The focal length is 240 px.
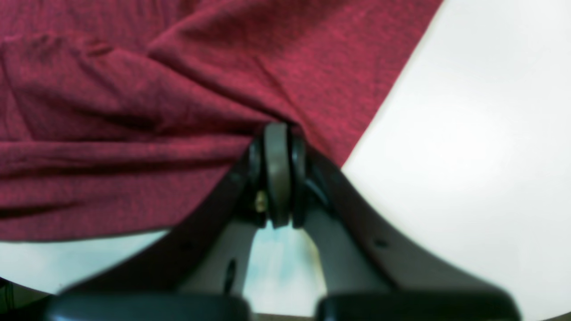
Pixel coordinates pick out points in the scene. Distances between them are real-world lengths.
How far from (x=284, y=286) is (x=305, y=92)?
3.99 inches

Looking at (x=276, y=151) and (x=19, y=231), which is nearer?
(x=276, y=151)

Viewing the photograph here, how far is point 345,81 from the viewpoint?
0.125 meters

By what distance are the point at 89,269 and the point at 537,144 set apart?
24.4 cm

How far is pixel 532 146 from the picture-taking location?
11.6cm

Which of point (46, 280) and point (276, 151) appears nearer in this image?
point (276, 151)

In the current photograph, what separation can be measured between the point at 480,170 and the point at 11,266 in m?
0.267

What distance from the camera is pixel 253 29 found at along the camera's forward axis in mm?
125

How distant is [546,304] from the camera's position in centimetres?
12.2

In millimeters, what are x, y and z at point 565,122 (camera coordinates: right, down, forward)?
(133, -18, 114)

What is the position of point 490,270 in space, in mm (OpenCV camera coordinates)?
(105, 56, 124)

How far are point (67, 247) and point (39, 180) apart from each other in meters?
0.041

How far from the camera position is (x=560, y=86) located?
0.111 metres

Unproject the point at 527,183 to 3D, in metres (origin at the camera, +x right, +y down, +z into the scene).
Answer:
(0.118, 0.011, 0.118)

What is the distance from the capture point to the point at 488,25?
0.372ft

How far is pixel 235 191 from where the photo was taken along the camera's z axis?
0.259 ft

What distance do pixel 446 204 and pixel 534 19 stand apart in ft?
0.308

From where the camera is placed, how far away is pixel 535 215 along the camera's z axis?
11.9 centimetres

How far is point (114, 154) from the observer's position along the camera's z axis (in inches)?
4.86

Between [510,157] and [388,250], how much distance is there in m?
0.107
